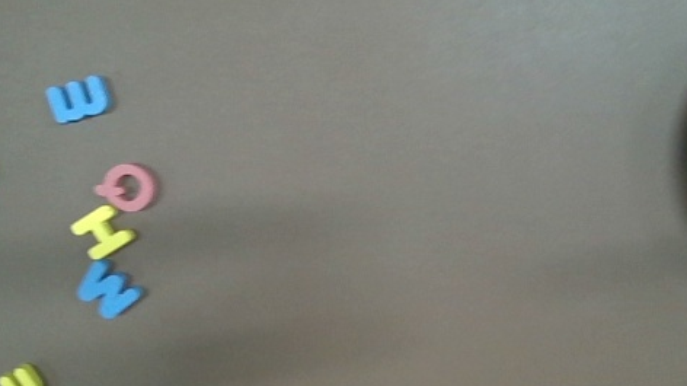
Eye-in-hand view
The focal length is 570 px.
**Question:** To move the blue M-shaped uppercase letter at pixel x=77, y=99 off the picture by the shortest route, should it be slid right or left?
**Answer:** Left.

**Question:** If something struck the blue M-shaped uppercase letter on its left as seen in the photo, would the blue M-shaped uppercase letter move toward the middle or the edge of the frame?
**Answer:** The middle.

